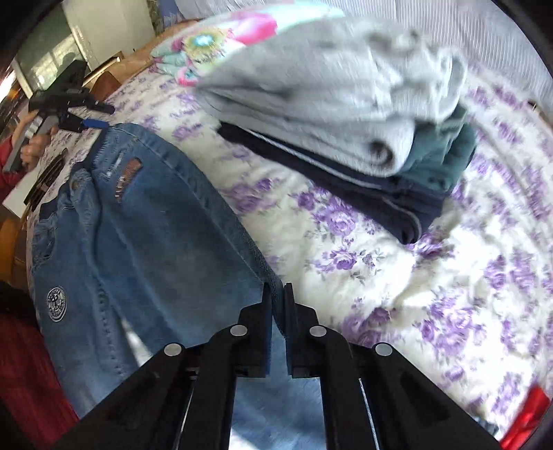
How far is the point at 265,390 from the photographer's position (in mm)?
120

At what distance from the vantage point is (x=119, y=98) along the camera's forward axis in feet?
1.258

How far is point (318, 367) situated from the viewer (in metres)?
0.065

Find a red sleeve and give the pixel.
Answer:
(10,177)

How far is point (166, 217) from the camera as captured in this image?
0.603 ft

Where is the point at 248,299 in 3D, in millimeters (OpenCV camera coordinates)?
(-20, 45, 145)

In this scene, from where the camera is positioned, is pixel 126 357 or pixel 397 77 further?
pixel 126 357

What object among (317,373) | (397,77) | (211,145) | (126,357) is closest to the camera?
(317,373)

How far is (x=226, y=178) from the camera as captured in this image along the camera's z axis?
21.2cm

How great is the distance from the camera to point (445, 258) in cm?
14.7

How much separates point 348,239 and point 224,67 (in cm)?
20.5

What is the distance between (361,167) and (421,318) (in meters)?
0.134

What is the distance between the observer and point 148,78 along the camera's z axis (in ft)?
1.329

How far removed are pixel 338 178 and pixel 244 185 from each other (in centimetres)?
9.0

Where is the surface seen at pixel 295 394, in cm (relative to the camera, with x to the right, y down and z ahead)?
(1.3, 11.1, 11.8)

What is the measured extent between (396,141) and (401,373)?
0.139 metres

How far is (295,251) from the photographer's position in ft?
0.551

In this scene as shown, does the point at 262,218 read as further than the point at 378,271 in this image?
Yes
